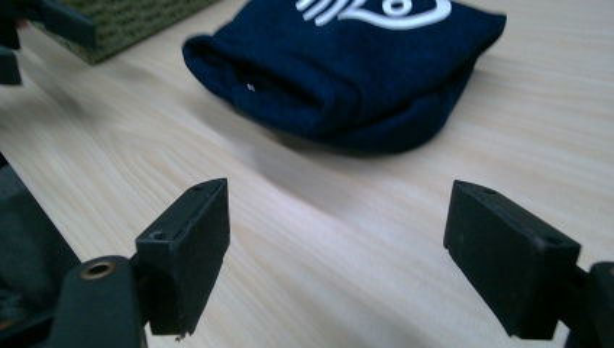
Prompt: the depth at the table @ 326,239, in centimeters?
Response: Around 15.9 centimeters

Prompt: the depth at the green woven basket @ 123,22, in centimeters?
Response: Around 34.7 centimeters

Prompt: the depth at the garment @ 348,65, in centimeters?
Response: Around 17.7 centimeters

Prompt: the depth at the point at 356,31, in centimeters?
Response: Around 20.4 centimeters

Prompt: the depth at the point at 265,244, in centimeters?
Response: Around 16.4 centimeters

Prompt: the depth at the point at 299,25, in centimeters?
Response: Around 24.9 centimeters

